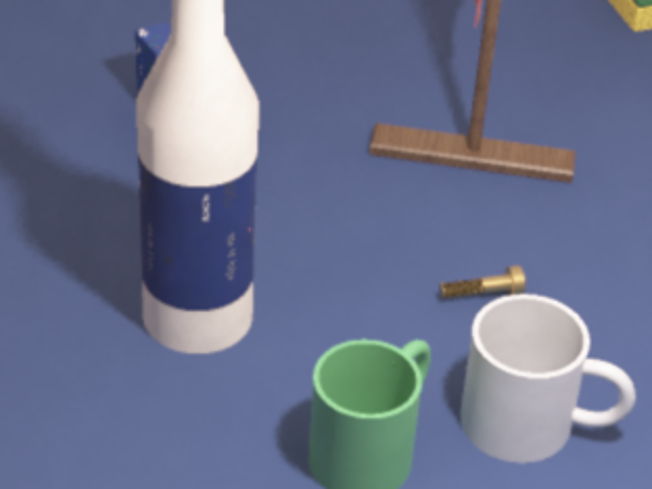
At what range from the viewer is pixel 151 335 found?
1.235 m

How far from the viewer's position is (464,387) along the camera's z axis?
3.845 feet

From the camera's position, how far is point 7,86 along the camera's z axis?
56.50 inches

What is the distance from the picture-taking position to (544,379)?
43.76 inches

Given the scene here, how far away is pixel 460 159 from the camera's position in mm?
1381

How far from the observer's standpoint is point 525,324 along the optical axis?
1.179m

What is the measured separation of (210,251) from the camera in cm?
116.3

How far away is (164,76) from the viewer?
3.596 ft

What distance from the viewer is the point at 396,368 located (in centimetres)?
113.5
